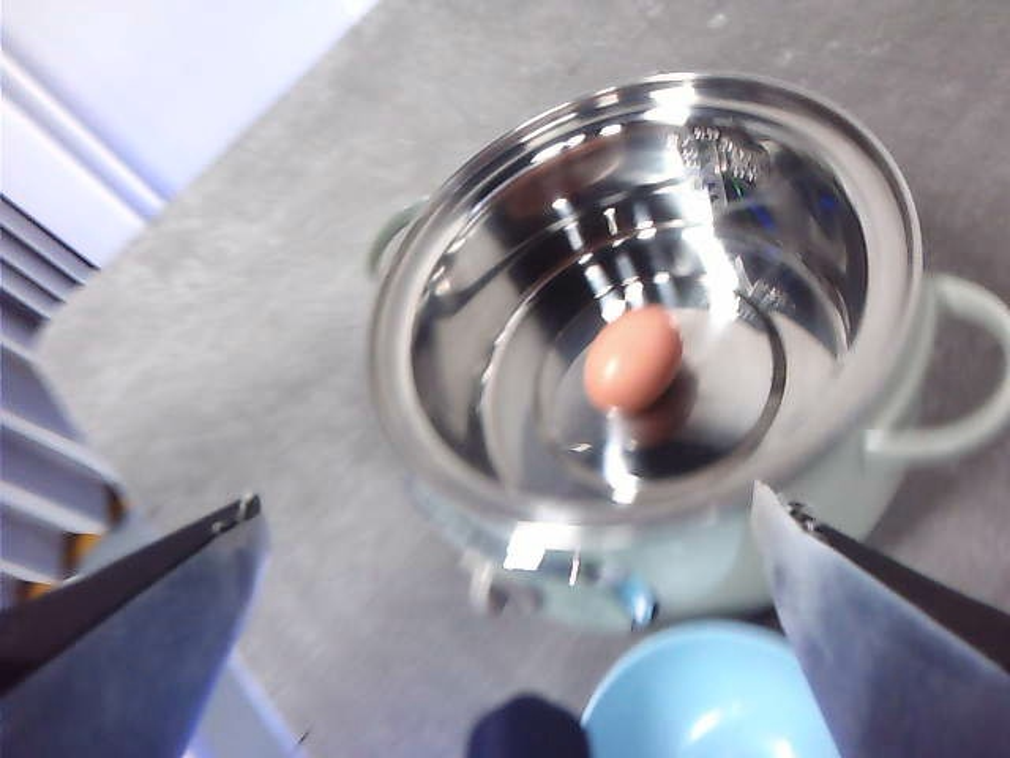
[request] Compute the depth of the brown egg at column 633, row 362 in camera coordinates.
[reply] Approximately 33.6 centimetres
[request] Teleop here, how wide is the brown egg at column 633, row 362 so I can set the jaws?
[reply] Approximately 4.4 centimetres
